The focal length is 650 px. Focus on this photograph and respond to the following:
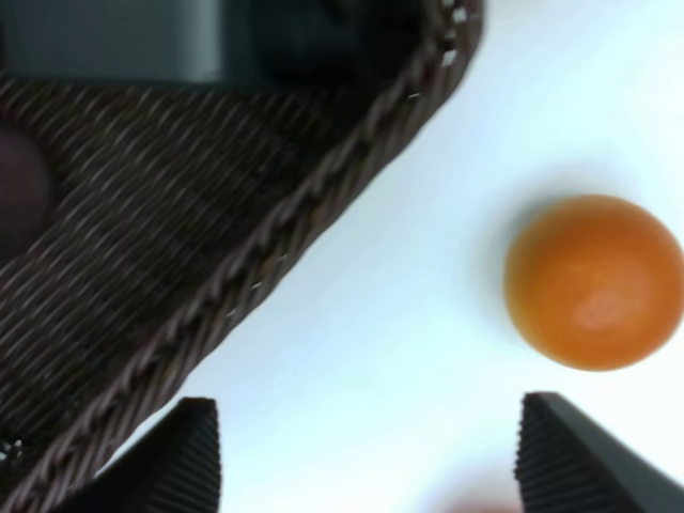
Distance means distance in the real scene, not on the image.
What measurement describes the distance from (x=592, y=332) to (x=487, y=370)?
62 millimetres

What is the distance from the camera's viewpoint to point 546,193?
10.57 inches

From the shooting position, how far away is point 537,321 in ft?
0.783

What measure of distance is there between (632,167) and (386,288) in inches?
4.35

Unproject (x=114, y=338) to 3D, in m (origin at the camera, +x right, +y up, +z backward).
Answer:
(-0.097, -0.037, -0.283)

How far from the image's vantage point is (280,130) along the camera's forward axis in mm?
261

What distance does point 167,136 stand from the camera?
0.873ft

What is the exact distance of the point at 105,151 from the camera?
10.63 inches

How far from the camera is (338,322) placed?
28.7 centimetres

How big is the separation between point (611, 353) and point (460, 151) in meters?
0.098

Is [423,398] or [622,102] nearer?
[622,102]

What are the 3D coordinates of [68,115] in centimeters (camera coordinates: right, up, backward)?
(-11.1, 5.6, -26.9)

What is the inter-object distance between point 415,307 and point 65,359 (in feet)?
0.507

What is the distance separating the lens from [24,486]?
215 mm

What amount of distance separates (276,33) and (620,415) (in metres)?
0.218

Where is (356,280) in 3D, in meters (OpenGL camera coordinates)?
(0.007, -0.012, -0.283)

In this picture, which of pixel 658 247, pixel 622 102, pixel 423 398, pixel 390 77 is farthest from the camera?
pixel 423 398

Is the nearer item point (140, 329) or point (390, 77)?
point (390, 77)

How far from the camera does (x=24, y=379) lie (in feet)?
0.955

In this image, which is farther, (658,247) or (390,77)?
(658,247)

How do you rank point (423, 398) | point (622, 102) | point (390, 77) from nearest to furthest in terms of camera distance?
point (390, 77)
point (622, 102)
point (423, 398)

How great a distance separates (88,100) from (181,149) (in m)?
0.042

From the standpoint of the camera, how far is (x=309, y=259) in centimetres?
28.4
